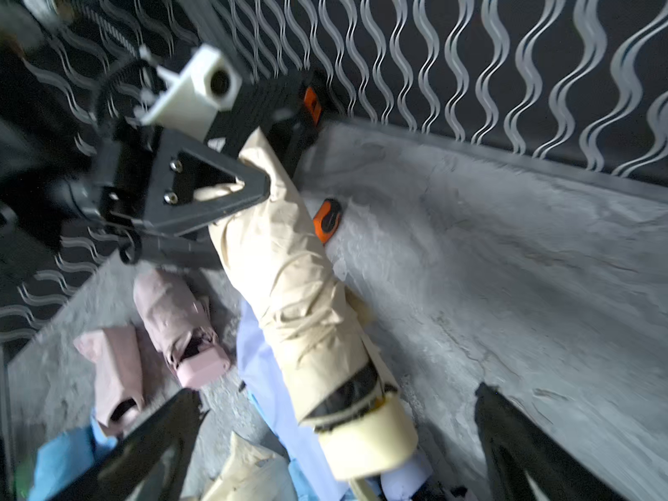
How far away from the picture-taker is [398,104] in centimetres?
45.5

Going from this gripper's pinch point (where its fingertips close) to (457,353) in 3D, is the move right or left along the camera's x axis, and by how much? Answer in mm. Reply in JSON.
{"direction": "right", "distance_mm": 120}

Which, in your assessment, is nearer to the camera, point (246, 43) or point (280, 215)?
point (280, 215)

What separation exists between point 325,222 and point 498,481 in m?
0.321

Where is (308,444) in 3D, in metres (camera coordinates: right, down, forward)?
(-0.021, 0.154, 0.243)

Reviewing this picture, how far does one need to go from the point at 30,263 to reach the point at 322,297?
0.836ft

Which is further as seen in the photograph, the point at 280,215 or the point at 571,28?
the point at 571,28

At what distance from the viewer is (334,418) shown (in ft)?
0.487

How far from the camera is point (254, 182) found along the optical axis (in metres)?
0.195

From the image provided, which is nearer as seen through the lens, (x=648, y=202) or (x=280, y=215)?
(x=280, y=215)

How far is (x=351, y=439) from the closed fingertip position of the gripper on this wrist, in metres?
0.068

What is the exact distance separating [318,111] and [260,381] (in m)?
0.432

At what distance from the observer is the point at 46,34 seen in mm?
376

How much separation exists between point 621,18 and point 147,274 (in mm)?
593

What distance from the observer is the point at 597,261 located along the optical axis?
27.0 cm

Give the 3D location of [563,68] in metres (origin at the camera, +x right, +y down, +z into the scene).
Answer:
(0.239, -0.176, 0.283)

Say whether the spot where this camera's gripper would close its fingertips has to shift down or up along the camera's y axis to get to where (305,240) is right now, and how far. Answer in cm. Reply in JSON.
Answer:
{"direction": "up", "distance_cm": 5.5}

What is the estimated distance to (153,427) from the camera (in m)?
0.079

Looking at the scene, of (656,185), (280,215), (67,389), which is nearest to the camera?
(280,215)

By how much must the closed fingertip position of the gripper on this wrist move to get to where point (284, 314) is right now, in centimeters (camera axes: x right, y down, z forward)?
(-3.1, -1.5, 6.7)

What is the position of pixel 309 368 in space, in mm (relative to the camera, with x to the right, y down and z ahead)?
(-13, 59, 152)

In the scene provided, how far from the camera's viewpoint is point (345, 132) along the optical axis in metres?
0.502

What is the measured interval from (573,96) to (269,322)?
37.7 centimetres

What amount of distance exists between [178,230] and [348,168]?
0.309 metres

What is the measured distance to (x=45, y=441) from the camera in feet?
1.367

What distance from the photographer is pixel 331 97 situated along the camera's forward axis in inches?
21.64

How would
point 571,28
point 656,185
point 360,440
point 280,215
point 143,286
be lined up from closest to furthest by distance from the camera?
point 360,440, point 280,215, point 571,28, point 656,185, point 143,286
